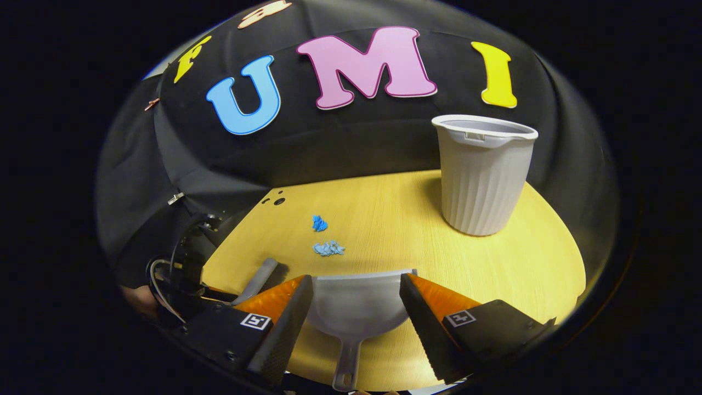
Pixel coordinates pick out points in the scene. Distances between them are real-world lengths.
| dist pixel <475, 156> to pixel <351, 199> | 44.1 centimetres. |
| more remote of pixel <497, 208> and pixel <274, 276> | Pixel <274, 276>. |
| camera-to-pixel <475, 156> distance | 22.1 centimetres. |
